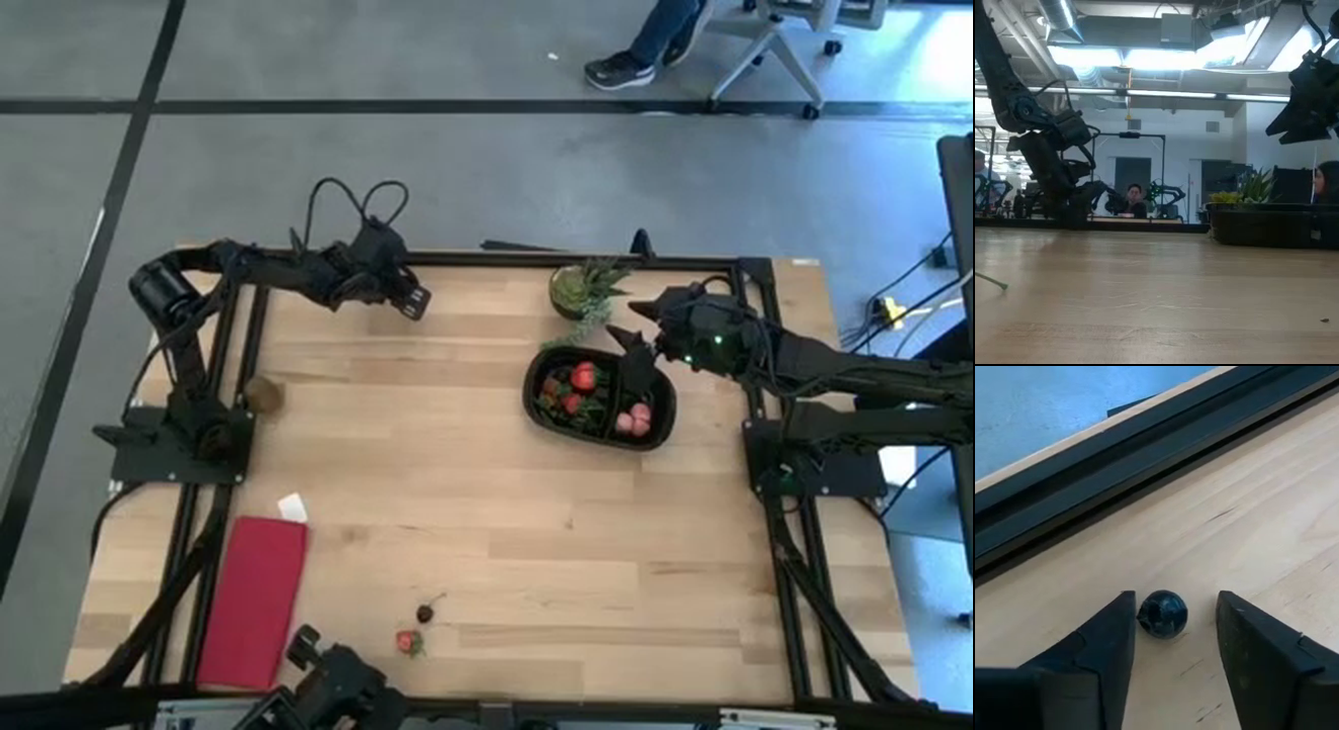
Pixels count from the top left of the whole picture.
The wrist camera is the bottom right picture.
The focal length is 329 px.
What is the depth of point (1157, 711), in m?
0.098
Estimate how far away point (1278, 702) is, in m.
0.064
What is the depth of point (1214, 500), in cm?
11.8
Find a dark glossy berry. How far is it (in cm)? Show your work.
Position in the image: (1161, 614)
Opposite edges: (1146, 597), (1180, 632)
Size in pixels = √((1180 - 1146)² + (632 - 597)²) = 49 px
Actual size ≈ 1.5 cm
Depth = focal length · actual size / size in pixels = 329 · 1.5 / 49 = 10.1 cm
